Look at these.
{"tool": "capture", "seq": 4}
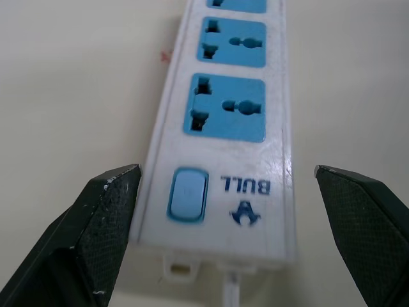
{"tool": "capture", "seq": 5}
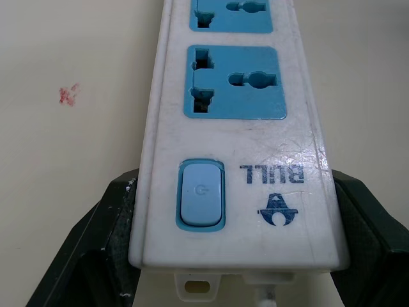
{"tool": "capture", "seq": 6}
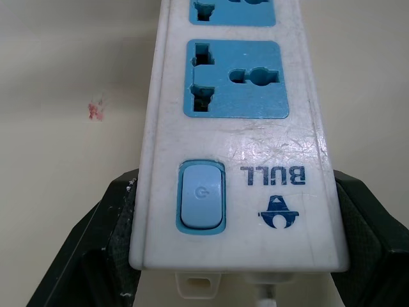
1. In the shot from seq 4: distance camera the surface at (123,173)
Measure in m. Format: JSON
{"result_m": 0.085}
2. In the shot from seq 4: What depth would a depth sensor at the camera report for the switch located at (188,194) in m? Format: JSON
{"result_m": 0.085}
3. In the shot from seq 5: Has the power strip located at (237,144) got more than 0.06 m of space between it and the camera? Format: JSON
{"result": true}
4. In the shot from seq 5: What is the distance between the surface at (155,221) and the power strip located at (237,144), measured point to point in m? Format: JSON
{"result_m": 0.033}
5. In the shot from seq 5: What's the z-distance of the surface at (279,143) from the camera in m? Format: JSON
{"result_m": 0.078}
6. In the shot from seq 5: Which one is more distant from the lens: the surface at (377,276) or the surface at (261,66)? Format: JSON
{"result": "surface at (261,66)"}
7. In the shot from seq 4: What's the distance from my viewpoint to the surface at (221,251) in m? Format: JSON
{"result_m": 0.080}
